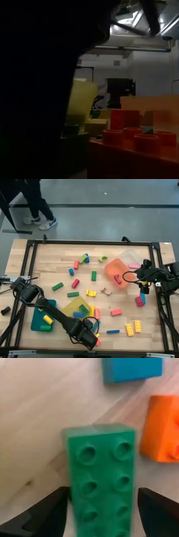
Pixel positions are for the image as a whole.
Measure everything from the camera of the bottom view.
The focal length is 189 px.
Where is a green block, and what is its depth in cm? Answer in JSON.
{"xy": [104, 487], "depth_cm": 9.3}
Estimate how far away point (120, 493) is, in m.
0.096
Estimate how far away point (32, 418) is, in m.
0.091
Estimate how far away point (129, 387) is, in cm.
9.4
